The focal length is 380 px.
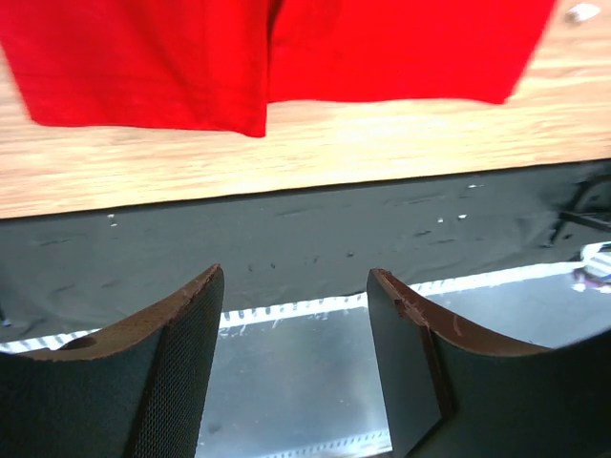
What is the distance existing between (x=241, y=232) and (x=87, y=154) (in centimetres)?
9.5

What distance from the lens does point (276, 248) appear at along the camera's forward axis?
0.254 m

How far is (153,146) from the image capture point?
0.622ft

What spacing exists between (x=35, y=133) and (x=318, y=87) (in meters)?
0.134

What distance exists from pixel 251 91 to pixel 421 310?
0.122 meters

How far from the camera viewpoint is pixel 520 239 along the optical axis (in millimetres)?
305

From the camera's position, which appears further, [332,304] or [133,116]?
[332,304]

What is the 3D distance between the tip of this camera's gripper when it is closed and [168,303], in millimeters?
57

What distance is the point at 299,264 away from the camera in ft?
0.883

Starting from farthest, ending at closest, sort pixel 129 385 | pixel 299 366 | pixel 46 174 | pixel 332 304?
1. pixel 299 366
2. pixel 332 304
3. pixel 46 174
4. pixel 129 385

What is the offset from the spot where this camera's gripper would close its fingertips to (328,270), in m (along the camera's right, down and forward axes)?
(0.020, 0.011, 0.130)

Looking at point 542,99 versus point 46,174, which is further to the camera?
point 542,99

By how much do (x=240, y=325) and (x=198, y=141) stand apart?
0.165m

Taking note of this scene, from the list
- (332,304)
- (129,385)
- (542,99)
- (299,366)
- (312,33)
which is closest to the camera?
(129,385)

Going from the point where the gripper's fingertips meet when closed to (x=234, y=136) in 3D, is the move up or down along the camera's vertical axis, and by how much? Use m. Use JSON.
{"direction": "up", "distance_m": 0.067}

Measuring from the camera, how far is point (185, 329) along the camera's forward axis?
0.100 meters

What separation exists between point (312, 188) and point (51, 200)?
0.144 m

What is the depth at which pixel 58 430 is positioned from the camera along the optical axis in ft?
0.172

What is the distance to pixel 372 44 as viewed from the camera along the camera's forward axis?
6.73 inches

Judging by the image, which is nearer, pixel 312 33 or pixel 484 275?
pixel 312 33

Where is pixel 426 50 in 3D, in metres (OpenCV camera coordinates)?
(0.057, -0.087, 0.178)

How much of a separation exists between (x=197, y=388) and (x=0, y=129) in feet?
0.500

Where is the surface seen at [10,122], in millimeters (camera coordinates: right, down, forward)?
(-133, -49, 167)

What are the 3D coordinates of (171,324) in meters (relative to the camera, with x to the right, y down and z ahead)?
(-0.032, 0.023, 0.090)

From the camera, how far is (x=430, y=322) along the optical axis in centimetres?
9.1

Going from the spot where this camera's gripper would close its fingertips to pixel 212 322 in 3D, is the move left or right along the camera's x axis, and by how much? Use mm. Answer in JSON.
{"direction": "left", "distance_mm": 29}

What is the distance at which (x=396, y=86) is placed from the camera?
18.8 cm
